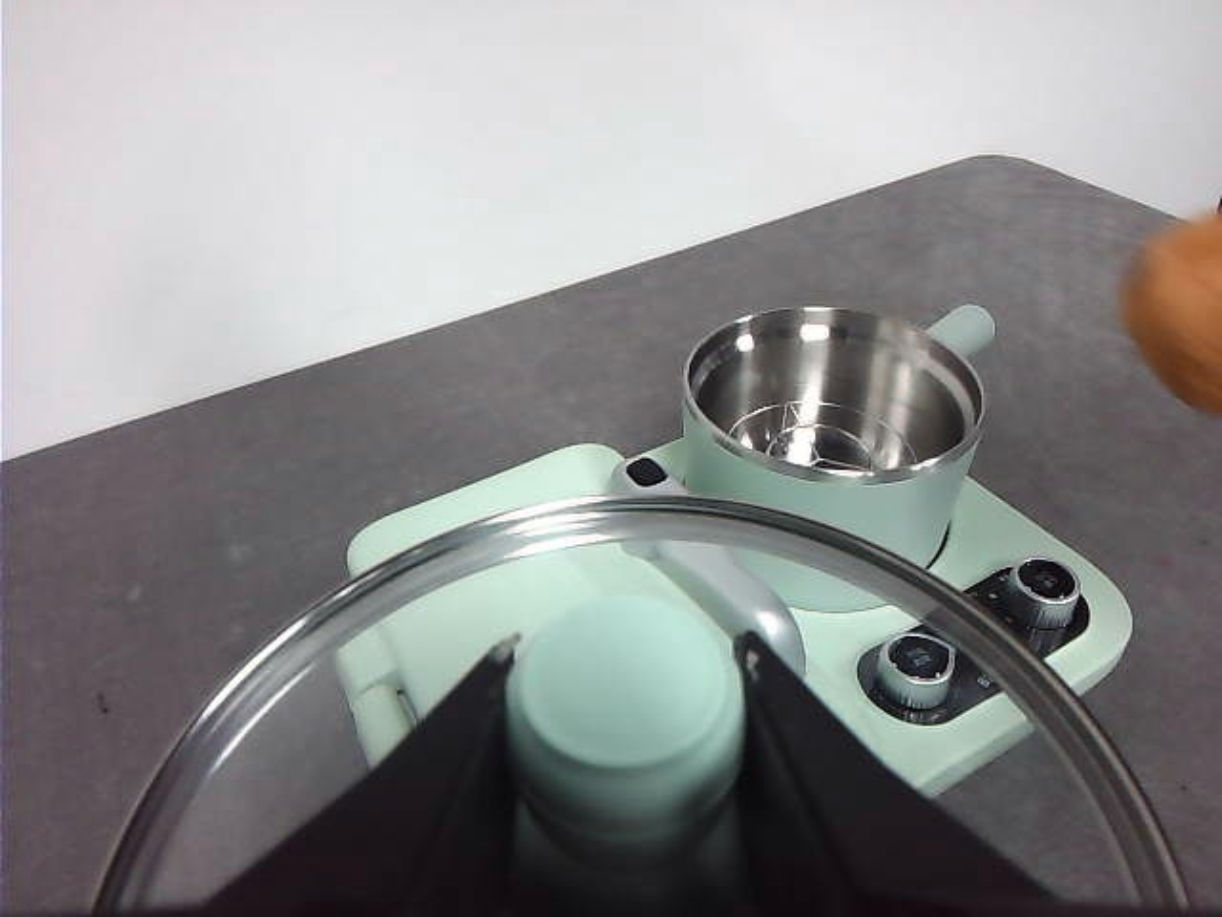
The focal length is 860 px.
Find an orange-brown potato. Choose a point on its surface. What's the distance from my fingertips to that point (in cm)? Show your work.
Where the fingertips would meet: pixel (632, 667), depth ≈ 12.3 cm
Orange-brown potato: pixel (1190, 323), depth ≈ 28.9 cm
Ahead = object depth - fingertip depth = 28.9 - 12.3 = 16.6 cm
Right of the fingertips ≈ 18.6 cm
Down from the fingertips ≈ -7.5 cm
Distance = √(ahead² + right² + down²) = √(16.6² + 18.6² + (-7.5)²) = 26.0 cm
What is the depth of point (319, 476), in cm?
63.5
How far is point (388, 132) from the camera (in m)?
0.678
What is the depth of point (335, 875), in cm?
7.1
